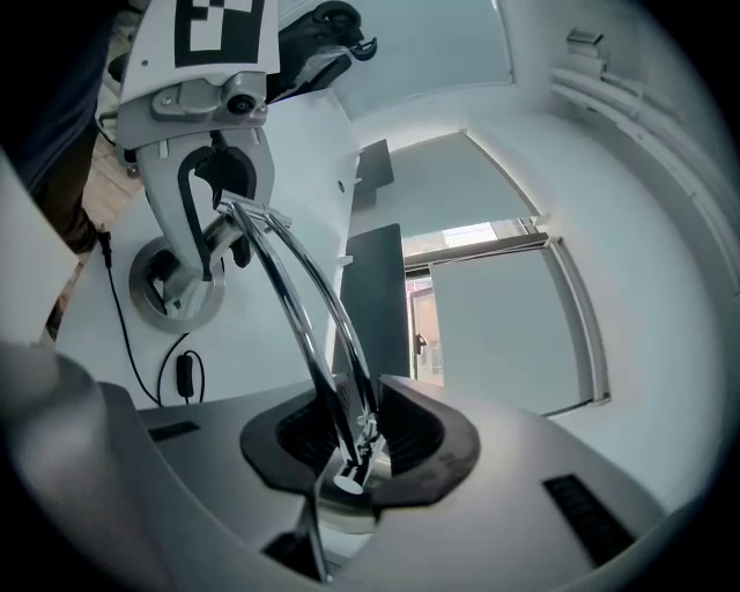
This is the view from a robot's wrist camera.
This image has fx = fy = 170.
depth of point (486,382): 53.8 cm
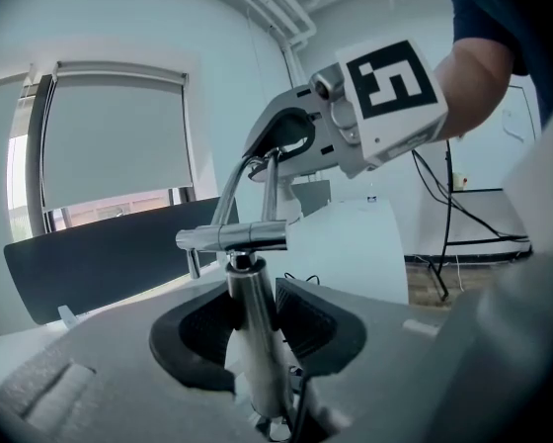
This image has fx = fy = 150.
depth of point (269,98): 93.1 cm
